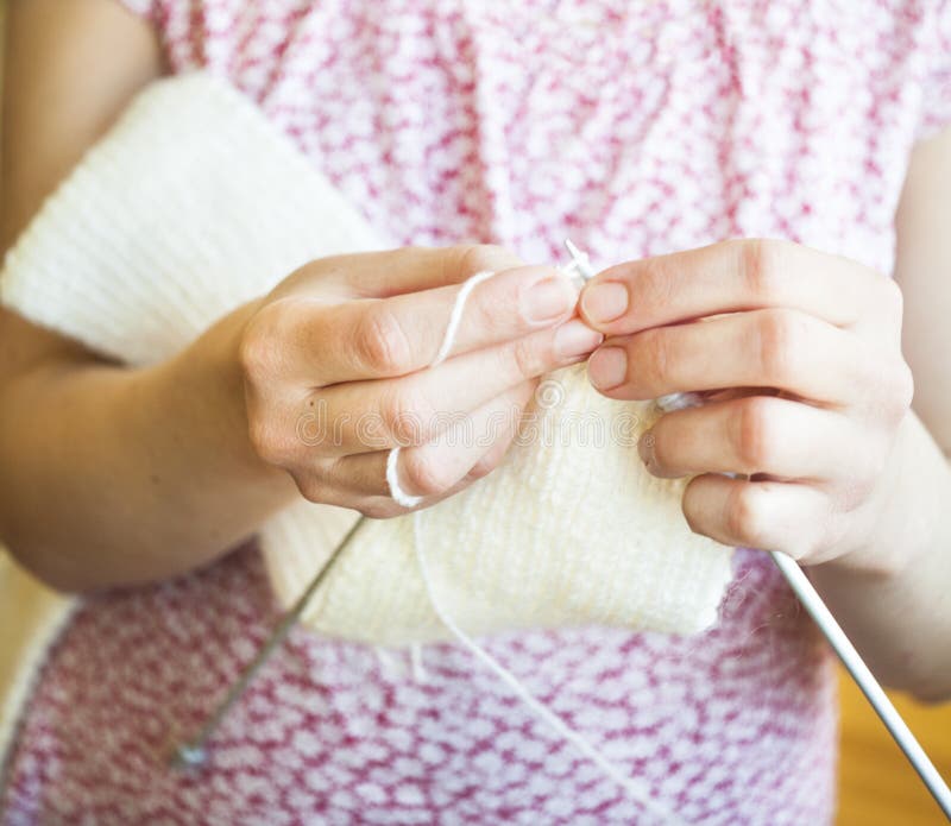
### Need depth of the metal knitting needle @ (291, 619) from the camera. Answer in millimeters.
412 millimetres.

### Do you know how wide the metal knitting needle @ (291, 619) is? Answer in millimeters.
4 millimetres.

